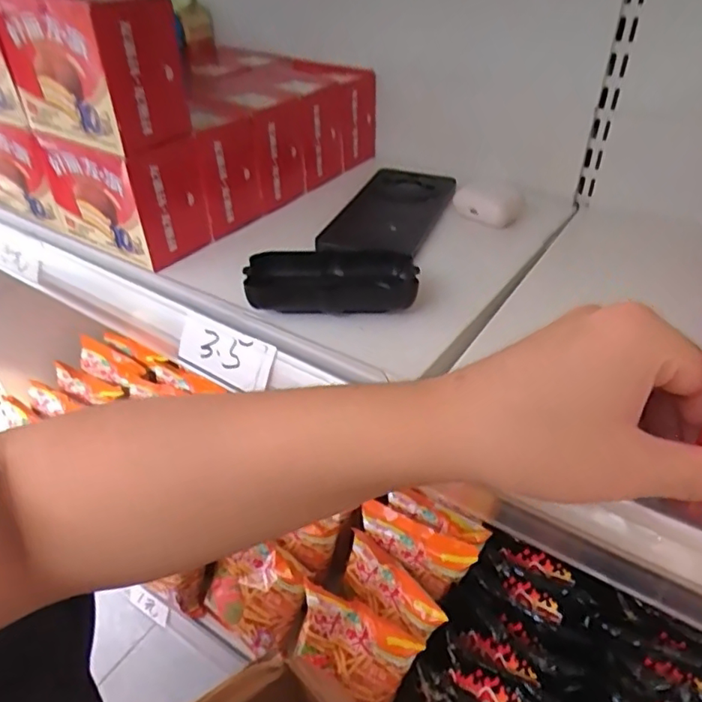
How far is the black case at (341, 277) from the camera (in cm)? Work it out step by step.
Edge pixels: (243, 282), (419, 282)
Actual span parallel to the image plane ≈ 11.9 cm
Span in pixels = 419 − 243 = 176 px
Focal length ≈ 570 px
Depth = focal length × actual span ÷ span in pixels = 570 × 11.9 ÷ 176 = 38.5 cm
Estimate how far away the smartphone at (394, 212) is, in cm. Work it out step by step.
Edge pixels: (315, 248), (455, 180)
Actual span parallel to the image plane ≈ 13.4 cm
Span in pixels = √((455 − 315)² + (248 − 180)²) = 156 px
Depth = focal length × actual span ÷ span in pixels = 570 × 13.4 ÷ 156 = 49.0 cm
